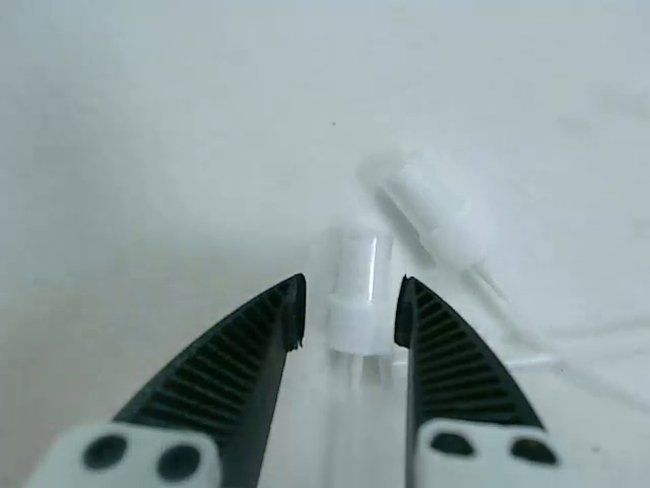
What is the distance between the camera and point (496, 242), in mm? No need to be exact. 176mm.
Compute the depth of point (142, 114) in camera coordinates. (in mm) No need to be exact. 187mm.
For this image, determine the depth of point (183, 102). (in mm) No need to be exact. 186mm.
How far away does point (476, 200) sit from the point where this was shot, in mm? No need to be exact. 177mm.
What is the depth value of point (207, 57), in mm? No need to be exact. 185mm.
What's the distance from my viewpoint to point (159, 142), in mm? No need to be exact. 186mm.
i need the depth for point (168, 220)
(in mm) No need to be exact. 186mm.
